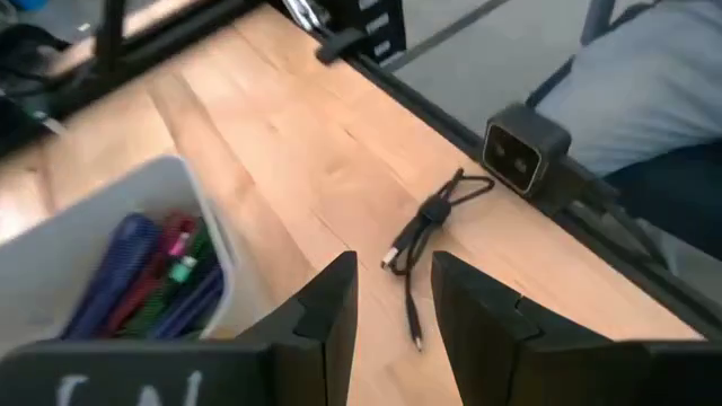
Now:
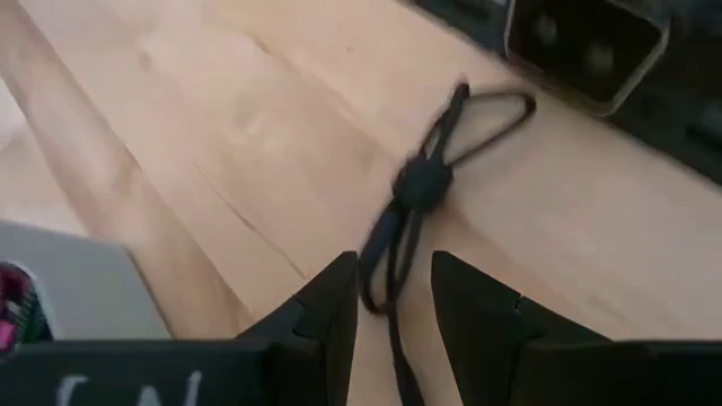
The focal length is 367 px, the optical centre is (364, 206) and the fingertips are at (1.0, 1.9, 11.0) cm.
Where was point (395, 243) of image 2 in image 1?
[415, 240]
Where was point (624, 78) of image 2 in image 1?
[531, 177]
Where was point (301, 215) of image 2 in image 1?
[359, 224]
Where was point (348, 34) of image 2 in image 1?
[401, 138]
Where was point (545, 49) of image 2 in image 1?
[499, 159]
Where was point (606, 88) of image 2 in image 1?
[524, 181]
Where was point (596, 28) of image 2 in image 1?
[519, 153]
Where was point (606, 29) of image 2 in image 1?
[523, 154]
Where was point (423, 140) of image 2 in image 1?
[439, 190]
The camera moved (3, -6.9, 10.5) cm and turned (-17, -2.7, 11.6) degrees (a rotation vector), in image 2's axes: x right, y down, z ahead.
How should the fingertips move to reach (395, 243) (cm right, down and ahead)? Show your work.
In image 1: (415, 240)
Lens distortion: small
Corrected for the turn = (415, 240) rotated by (17, 2.7, -11.6) degrees = (429, 117)
Shift in y = 117 - 243 = -126 px
Pixels from centre = 117 - 206 = -89 px
Depth = (focal length * move down - pixels from centre * move ahead) / shift = (367 * (-6.9) - (-89) * 10.5) / (-126) = (-2532.3 - (-934.5)) / (-126) = -1597.8 / (-126) = 12.7 cm
Right of the camera = (x - centre x) * depth / focal length = (395 - 364) * 12.7 / 367 = 1.1 cm
Down from the camera = (y - centre y) * depth / focal length = (243 - 206) * 12.7 / 367 = 1.3 cm
Offset = (right, down, depth) - fingertips = (1.1, 1.3, 12.7) - (1.0, 1.9, 11.0) = (0.1, -0.6, 1.7) cm
Between the fingers? no
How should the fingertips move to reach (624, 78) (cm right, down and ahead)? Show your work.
In image 1: (531, 177)
Lens distortion: small
Corrected for the turn = (531, 177) rotated by (17, 2.7, -11.6) degrees = (546, 20)
Shift in x = 546 - 624 = -78 px
Pixels from centre = 546 - 364 = 182 px
Depth = (focal length * move right - pixels from centre * move ahead) / shift = (367 * 3 - 182 * 10.5) / (-78) = (1101 - 1911) / (-78) = -810 / (-78) = 10.4 cm
Right of the camera: about 7.5 cm
Down from the camera: about -3.7 cm
Offset = (right, down, depth) - fingertips = (7.5, -3.7, 10.4) - (1.0, 1.9, 11.0) = (6.5, -5.6, -0.6) cm
Between the fingers? no
